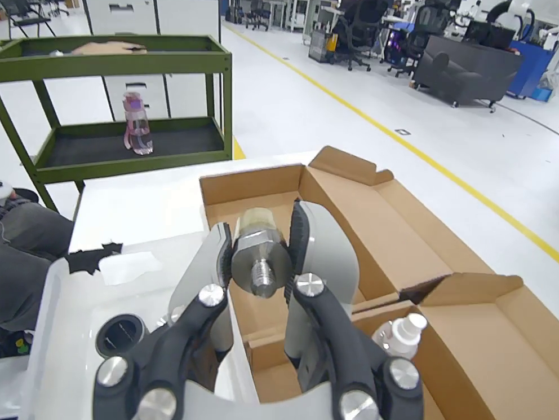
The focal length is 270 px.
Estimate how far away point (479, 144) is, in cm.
234.7
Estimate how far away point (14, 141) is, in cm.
73.9
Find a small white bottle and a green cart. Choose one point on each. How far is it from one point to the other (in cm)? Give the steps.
Small white bottle: pixel (400, 333), depth ≈ 24.9 cm
Green cart: pixel (89, 58), depth ≈ 69.1 cm
Offset in the image plane ≈ 81.8 cm
Depth offset = 69.1 - 24.9 = 44.2 cm
Distance = sqrt(offset in the image plane^2 + depth offset^2) = sqrt(81.8^2 + 44.2^2) = 93.0 cm
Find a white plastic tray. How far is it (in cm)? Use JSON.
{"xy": [39, 331], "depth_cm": 26.1}
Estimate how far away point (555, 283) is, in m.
1.209
